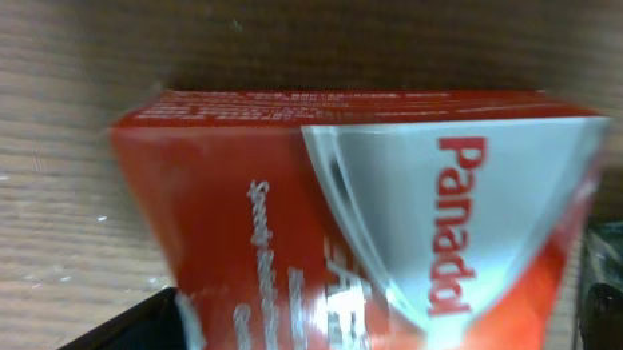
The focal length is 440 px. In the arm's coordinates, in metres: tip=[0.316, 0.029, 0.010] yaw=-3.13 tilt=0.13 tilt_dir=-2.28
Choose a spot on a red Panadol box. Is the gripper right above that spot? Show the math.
Red Panadol box: pixel (366, 214)
Spot straight below the gripper: (372, 309)
Error right in the picture ≈ -0.002 m
Error up in the picture ≈ 0.029 m
Picture right, in the arm's axes = (cos(yaw), sin(yaw)) = (cos(-3.13), sin(-3.13)) = (-1.000, -0.012)
Picture up, in the arm's axes = (-sin(yaw), cos(yaw)) = (0.012, -1.000)
Move = error right × picture right + error up × picture up = -0.002 × (-1.000, -0.012) + 0.029 × (0.012, -1.000) = (0.002, -0.029) m
New position = tip + move = (0.316, 0.029) + (0.002, -0.029) = (0.318, 0.000) m
Length of the move = √(0.002² + (-0.029)²) = 0.029 m
Lined up (within 0.02 m)? 0.029 ≥ 0.02, so no
